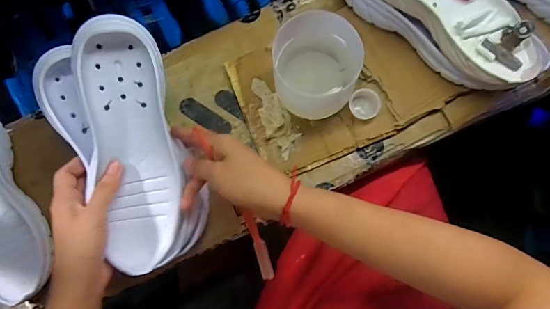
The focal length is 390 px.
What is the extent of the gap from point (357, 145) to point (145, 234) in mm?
254

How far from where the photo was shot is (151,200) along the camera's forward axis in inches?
15.26

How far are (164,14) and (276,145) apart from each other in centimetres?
26.0

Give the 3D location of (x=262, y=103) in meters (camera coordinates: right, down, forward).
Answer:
(-0.015, -0.061, 0.464)

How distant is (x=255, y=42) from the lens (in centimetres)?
49.3

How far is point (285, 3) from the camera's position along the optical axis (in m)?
0.51

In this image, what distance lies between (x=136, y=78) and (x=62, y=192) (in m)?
0.13

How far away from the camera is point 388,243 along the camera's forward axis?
1.068ft

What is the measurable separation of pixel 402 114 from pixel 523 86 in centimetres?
16.3

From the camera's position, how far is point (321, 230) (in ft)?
1.10

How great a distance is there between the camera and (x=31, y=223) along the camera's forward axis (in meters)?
0.45

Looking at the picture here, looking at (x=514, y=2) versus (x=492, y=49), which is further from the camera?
(x=514, y=2)

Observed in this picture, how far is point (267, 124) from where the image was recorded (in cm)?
45.7

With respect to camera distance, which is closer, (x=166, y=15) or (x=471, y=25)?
(x=471, y=25)

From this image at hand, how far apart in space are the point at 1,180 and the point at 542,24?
0.68 m

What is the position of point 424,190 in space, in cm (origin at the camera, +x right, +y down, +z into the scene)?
(18.9, 4.5, 49.3)

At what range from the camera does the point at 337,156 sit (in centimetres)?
45.7

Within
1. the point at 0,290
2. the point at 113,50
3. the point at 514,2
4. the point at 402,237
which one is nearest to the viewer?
the point at 402,237

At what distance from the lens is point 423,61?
0.47 metres

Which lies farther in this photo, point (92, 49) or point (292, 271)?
point (292, 271)

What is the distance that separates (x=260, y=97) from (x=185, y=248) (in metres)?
0.19

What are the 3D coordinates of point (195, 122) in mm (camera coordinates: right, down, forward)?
(-98, -40, 480)

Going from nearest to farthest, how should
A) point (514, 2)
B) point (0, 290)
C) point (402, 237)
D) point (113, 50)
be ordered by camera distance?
point (402, 237)
point (113, 50)
point (0, 290)
point (514, 2)
